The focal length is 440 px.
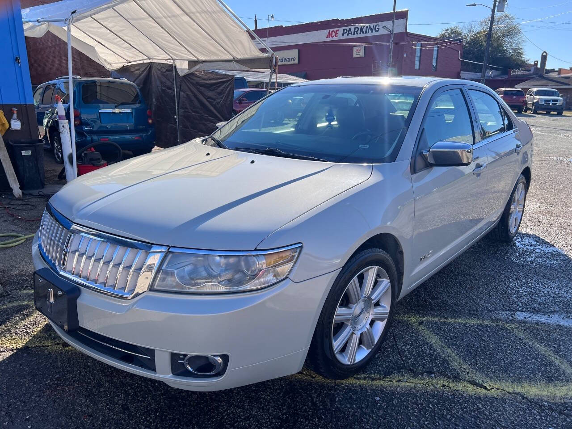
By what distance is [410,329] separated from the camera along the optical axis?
317 centimetres

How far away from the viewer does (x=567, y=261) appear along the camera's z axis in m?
4.45

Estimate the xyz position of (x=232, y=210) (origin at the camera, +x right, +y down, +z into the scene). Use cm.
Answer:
(-26, -2, 211)

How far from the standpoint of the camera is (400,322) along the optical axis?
3.26m

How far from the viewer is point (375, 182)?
253 centimetres

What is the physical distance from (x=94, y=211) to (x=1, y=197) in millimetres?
5064

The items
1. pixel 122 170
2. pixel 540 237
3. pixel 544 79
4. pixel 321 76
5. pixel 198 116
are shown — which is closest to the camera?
pixel 122 170

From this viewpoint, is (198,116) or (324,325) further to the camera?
(198,116)

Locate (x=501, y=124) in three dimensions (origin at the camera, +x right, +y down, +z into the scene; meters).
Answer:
(2.16, -0.90, 4.39)

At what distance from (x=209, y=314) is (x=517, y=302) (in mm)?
2878

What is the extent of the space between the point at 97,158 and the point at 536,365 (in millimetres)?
6030

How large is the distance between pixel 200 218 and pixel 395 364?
1.59 m

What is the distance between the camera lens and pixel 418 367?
8.93ft

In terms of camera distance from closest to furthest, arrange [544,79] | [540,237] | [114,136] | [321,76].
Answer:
[540,237] < [114,136] < [321,76] < [544,79]

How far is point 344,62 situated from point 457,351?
40.0 m

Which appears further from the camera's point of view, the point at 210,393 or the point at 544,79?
the point at 544,79

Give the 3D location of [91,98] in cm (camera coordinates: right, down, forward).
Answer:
(-371, -221, 838)

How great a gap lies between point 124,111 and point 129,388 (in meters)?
7.39

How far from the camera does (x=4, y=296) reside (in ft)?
11.0

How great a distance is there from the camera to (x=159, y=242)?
6.36ft

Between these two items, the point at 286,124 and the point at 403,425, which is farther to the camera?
the point at 286,124

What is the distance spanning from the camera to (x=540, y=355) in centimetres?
291

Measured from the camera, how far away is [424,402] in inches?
94.8
